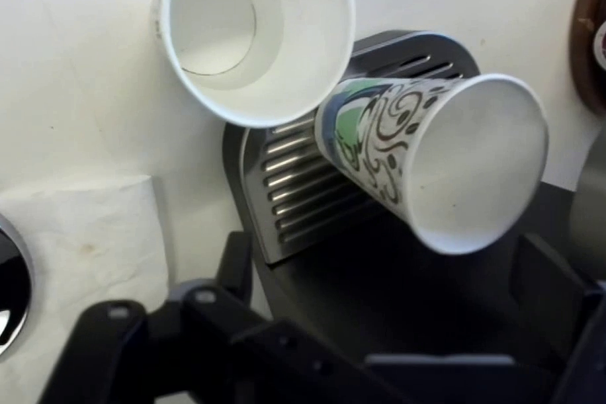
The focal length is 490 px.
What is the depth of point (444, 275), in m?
0.30
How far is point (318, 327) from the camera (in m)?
0.27
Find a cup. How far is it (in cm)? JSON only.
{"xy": [436, 141], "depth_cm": 25.3}
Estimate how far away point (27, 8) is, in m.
0.26
